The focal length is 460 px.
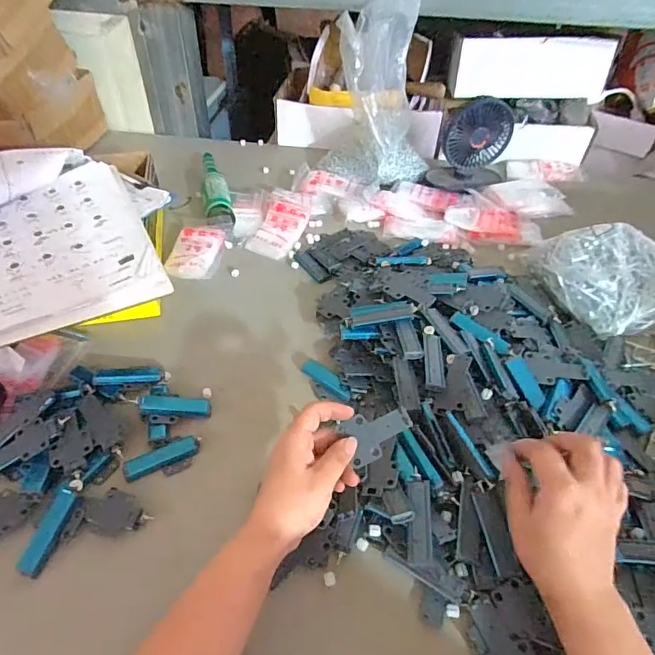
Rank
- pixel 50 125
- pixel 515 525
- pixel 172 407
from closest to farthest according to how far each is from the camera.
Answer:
pixel 515 525 < pixel 172 407 < pixel 50 125

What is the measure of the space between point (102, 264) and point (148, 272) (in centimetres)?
6.2

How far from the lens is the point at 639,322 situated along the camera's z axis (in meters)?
0.620

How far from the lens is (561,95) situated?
1056 millimetres

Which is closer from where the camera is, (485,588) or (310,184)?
(485,588)

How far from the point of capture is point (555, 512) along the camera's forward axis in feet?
1.179

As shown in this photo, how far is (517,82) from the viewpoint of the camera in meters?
1.125

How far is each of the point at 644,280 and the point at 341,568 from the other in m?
0.548

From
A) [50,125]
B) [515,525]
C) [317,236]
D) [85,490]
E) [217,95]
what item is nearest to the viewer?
[515,525]

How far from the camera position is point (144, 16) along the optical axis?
904 millimetres

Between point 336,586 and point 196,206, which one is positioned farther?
point 196,206

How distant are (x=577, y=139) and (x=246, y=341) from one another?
0.789 meters

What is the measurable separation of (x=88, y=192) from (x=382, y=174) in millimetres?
501

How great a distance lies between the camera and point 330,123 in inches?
38.89

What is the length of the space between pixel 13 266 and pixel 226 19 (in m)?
1.066

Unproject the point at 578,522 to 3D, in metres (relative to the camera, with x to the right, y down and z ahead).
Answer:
(0.190, 0.148, 0.351)

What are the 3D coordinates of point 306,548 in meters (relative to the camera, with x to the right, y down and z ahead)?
(-0.020, 0.208, 0.422)

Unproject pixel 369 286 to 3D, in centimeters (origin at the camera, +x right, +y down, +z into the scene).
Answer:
(5.7, -5.6, 64.3)

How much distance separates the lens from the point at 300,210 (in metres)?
0.805

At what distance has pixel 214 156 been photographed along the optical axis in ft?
3.141

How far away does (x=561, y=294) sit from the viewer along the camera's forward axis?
651 mm

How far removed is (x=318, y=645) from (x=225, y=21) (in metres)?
1.429

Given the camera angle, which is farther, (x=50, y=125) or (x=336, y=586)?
(x=50, y=125)
